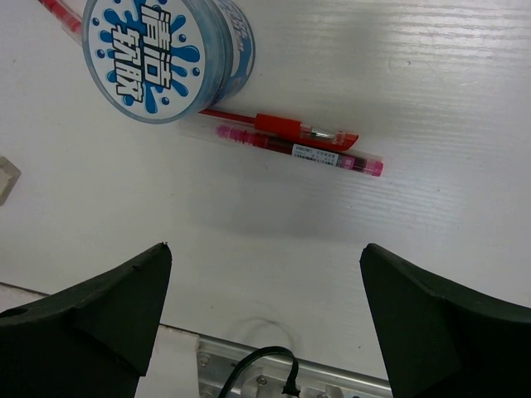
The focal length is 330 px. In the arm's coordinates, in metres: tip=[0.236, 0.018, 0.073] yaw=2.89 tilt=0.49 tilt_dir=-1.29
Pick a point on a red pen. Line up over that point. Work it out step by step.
Red pen: at (235, 133)
Going straight down, the gripper lands at: (299, 180)
Offset right in the image: about -0.043 m
Offset up in the image: about 0.032 m
Image right, in the arm's axes = (cos(yaw), sin(yaw)) = (cos(2.89), sin(2.89)) = (-0.969, 0.249)
Image up, in the arm's axes = (-sin(yaw), cos(yaw)) = (-0.249, -0.969)
Move = offset right * image right + offset up * image up = -0.043 * (-0.969, 0.249) + 0.032 * (-0.249, -0.969) = (0.034, -0.042) m
Target = tip + move = (0.236, 0.018) + (0.034, -0.042) = (0.270, -0.024) m
Distance to move = sqrt(0.034^2 + (-0.042)^2) = 0.054 m
Lined up to begin with (within 0.02 m)? 0.054 >= 0.02, so no
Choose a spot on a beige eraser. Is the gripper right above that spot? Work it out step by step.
Beige eraser: at (10, 174)
Going straight down, the gripper lands at: (299, 180)
Offset right in the image: about -0.253 m
Offset up in the image: about -0.015 m
Image right, in the arm's axes = (cos(yaw), sin(yaw)) = (cos(2.89), sin(2.89)) = (-0.969, 0.249)
Image up, in the arm's axes = (-sin(yaw), cos(yaw)) = (-0.249, -0.969)
Move = offset right * image right + offset up * image up = -0.253 * (-0.969, 0.249) + (-0.015) * (-0.249, -0.969) = (0.249, -0.048) m
Target = tip + move = (0.236, 0.018) + (0.249, -0.048) = (0.485, -0.030) m
Distance to move = sqrt(0.249^2 + (-0.048)^2) = 0.254 m
Lined up (within 0.02 m)? 0.254 >= 0.02, so no
